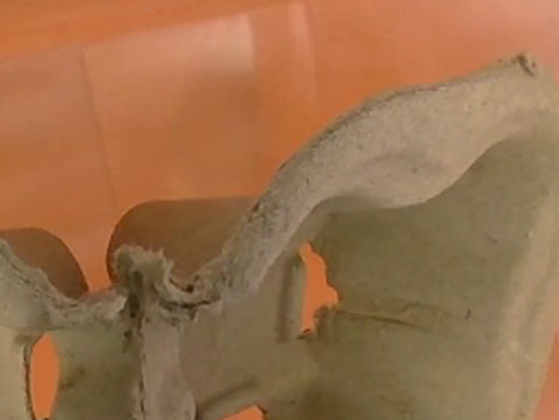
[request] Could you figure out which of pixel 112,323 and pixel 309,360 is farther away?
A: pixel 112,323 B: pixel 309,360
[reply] B
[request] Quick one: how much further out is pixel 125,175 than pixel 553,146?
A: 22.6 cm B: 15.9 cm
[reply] B
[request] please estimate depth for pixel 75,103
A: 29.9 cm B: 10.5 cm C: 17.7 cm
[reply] A
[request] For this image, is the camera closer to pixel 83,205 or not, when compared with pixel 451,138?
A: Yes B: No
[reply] B
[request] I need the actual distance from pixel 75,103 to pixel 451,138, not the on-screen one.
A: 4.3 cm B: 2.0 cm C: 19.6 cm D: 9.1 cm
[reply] C
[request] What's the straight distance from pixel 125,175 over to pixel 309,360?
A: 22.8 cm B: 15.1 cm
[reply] B
